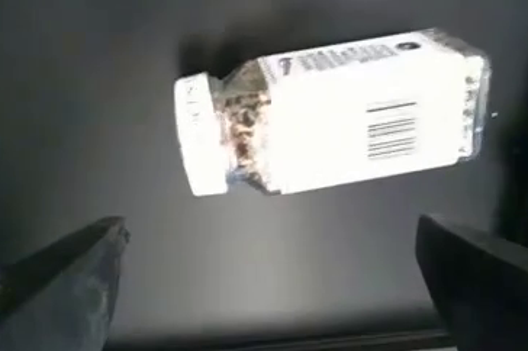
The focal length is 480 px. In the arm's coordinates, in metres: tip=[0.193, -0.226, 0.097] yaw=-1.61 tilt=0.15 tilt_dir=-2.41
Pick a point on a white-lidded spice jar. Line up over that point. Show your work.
White-lidded spice jar: at (327, 116)
Going straight down, the gripper lands at: (237, 124)
Gap right in the picture ≈ 0.031 m
Gap up in the picture ≈ 0.003 m
Picture right, in the arm's axes = (cos(yaw), sin(yaw)) = (cos(-1.61), sin(-1.61)) = (-0.039, -0.999)
Picture up, in the arm's axes = (-sin(yaw), cos(yaw)) = (0.999, -0.039)
Move = gap right × picture right + gap up × picture up = 0.031 × (-0.039, -0.999) + 0.003 × (0.999, -0.039) = (0.002, -0.031) m
Target = tip + move = (0.193, -0.226) + (0.002, -0.031) = (0.195, -0.257) m
Length of the move = √(0.002² + (-0.031)²) = 0.031 m
Lined up before the move (within 0.02 m)? 0.031 ≥ 0.02, so no
